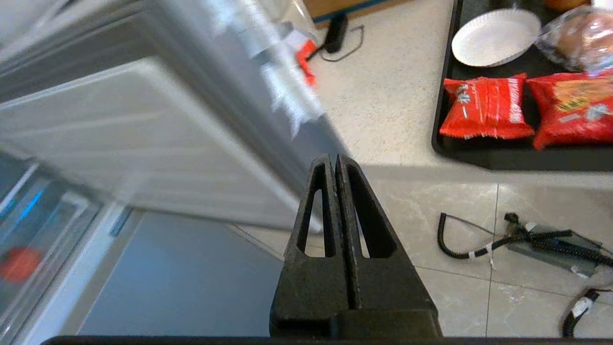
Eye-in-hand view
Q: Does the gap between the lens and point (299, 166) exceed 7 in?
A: yes
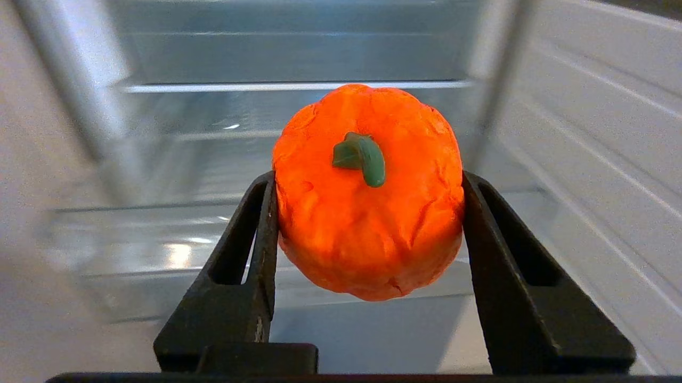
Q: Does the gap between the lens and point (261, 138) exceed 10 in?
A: yes
